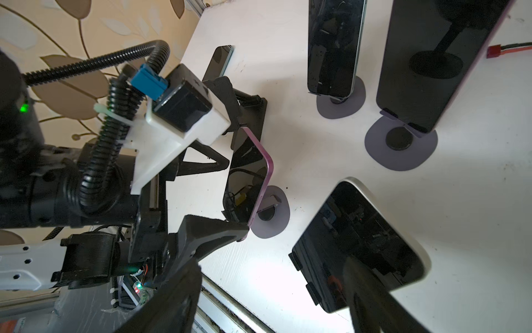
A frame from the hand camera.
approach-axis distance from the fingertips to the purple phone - 13 cm
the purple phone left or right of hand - Left
